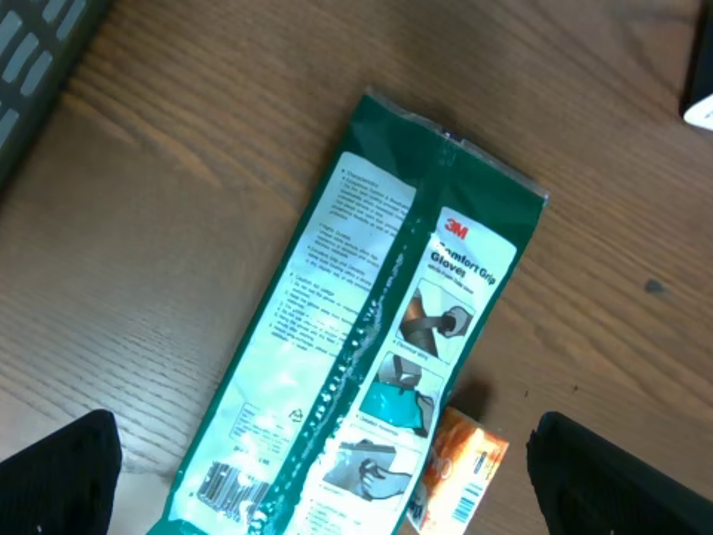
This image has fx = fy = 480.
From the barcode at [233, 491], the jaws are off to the right as seen in the photo.
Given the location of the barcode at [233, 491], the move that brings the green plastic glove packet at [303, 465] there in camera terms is 4.1 cm to the left, 1.5 cm down and 0.0 cm back.
